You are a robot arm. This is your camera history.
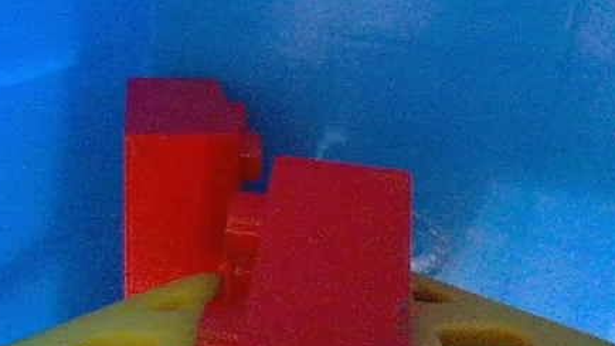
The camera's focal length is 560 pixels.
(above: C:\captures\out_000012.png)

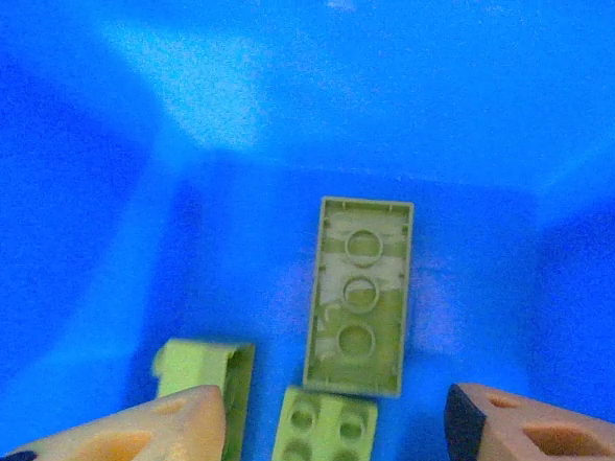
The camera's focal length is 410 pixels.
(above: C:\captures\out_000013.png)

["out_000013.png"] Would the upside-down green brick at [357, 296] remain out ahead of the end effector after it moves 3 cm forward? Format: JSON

{"value": true}

